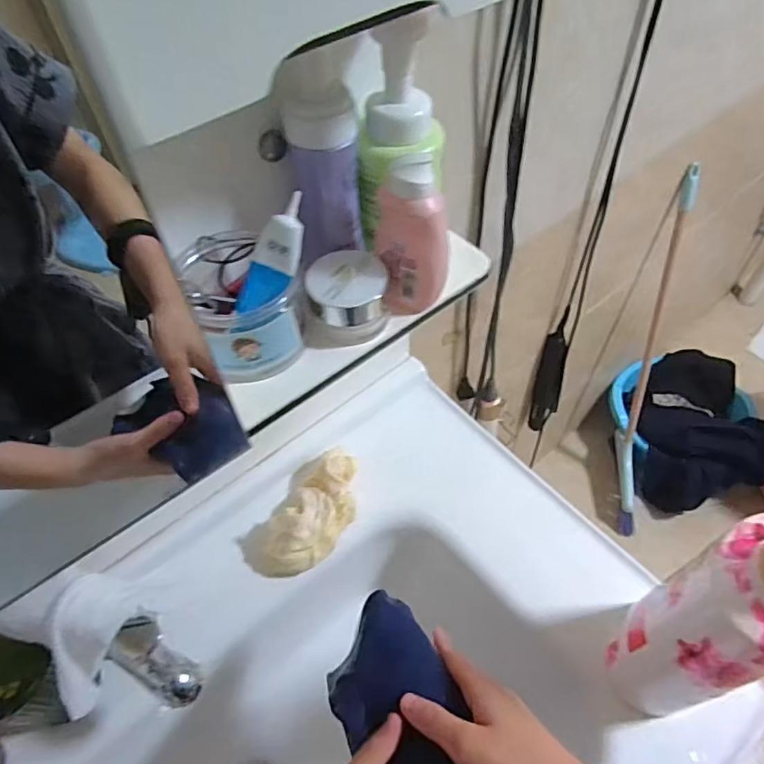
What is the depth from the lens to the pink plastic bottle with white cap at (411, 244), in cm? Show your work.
Opposite edges: (412, 153), (412, 315)
Actual span across the view ~ 10.9 cm
Span in the image = 315 - 153 = 162 px
Focal length ~ 550 px
Distance = focal length * actual span / span in the image = 550 * 10.9 / 162 = 37.0 cm
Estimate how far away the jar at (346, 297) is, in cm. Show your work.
Opposite edges: (346, 250), (346, 346)
Actual span across the view ~ 6.8 cm
Span in the image = 346 - 250 = 96 px
Distance = focal length * actual span / span in the image = 550 * 6.8 / 96 = 39.0 cm
